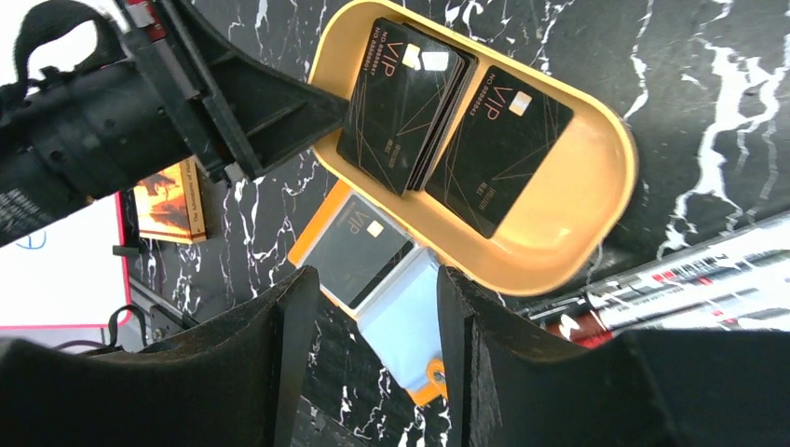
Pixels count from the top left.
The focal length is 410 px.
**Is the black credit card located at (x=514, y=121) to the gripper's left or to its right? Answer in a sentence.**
Measured against the claw, the black credit card located at (x=514, y=121) lies right.

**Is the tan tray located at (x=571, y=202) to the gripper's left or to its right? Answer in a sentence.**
Measured against the claw, the tan tray located at (x=571, y=202) lies right.

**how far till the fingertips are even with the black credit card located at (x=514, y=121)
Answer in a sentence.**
The approach-axis offset between the TCP and the black credit card located at (x=514, y=121) is 10.1 cm.

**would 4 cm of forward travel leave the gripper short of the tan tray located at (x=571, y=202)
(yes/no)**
yes

